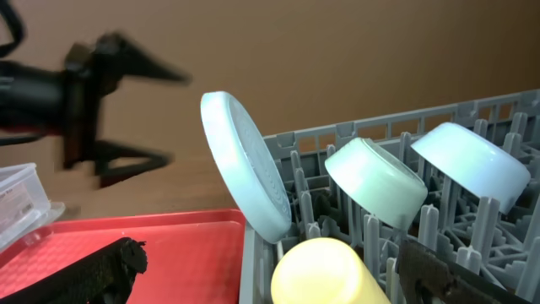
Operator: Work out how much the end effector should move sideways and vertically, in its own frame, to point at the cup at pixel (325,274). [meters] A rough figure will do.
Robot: Right by 0.03 meters / down by 0.05 meters.
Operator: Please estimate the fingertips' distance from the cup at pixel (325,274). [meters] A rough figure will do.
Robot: 0.07 meters.
